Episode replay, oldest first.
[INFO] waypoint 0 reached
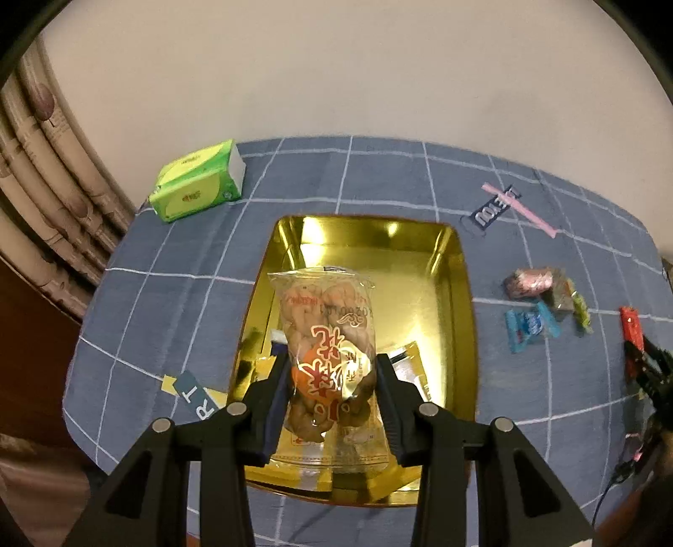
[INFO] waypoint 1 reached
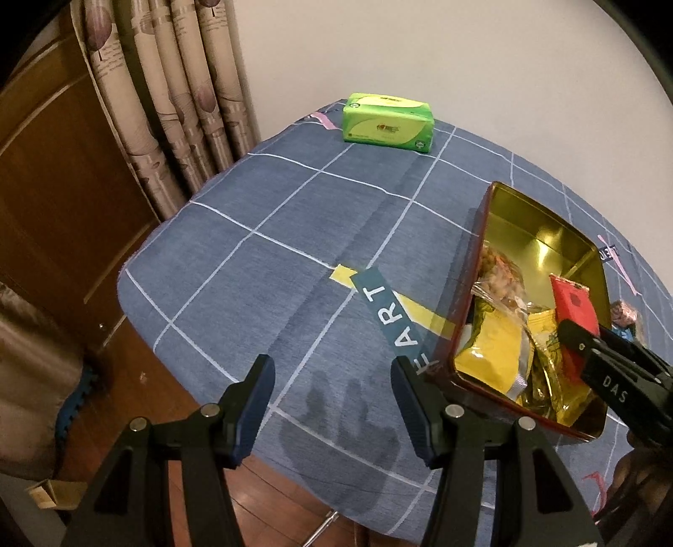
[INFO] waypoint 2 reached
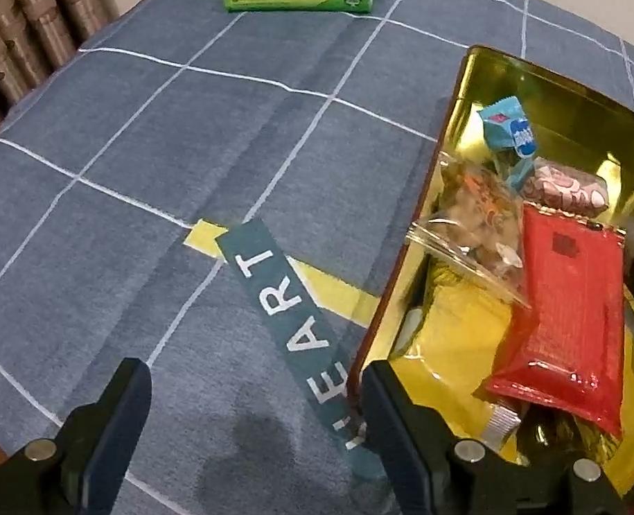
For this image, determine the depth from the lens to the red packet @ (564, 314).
Roughly 14.9cm

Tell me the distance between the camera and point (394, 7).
Roughly 34.1cm

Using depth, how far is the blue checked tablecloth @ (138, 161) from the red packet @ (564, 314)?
Roughly 24.8cm

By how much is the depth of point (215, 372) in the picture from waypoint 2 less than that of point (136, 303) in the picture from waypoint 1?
3.1cm

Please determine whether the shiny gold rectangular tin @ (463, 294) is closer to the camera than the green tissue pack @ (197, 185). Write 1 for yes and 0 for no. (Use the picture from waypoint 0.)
1

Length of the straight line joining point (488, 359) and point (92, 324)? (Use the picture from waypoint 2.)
Roughly 18.5cm

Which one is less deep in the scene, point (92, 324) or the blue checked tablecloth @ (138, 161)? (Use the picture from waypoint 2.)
Point (92, 324)

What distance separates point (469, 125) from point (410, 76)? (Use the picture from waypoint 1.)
Roughly 15.5cm

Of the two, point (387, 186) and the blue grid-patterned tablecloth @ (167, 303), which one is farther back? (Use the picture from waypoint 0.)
Point (387, 186)

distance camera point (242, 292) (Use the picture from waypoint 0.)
Roughly 26.0cm

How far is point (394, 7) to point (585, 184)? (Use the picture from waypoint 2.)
Roughly 24.5cm

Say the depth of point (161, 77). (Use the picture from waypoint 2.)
Roughly 29.2cm

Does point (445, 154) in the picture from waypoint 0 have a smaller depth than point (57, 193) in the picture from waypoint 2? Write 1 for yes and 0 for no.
0

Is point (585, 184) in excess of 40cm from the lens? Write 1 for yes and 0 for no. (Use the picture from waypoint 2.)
0

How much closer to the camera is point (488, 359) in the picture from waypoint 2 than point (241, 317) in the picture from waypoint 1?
5.7cm

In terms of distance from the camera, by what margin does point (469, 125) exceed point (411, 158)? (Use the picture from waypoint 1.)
Roughly 6.1cm

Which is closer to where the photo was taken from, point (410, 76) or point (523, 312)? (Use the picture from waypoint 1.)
Point (523, 312)

